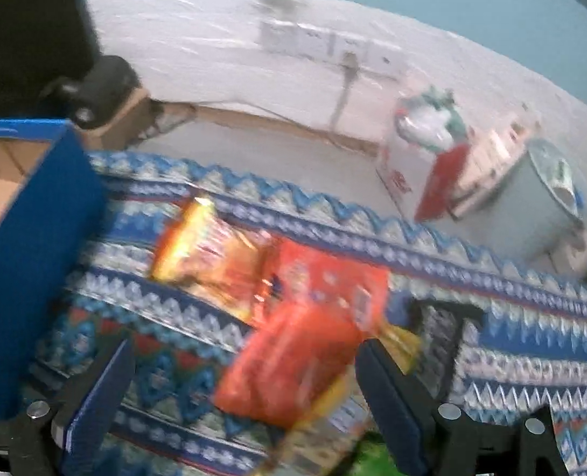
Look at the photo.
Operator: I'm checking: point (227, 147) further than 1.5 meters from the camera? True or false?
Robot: false
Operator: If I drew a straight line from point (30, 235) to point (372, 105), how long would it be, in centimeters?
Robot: 79.6 centimeters
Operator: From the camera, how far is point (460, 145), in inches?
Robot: 23.7 inches
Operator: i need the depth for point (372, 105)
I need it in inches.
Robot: 31.2 inches
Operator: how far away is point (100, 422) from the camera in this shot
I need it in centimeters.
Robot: 7.1 centimeters
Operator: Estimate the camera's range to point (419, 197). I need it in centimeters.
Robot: 69.5 centimeters
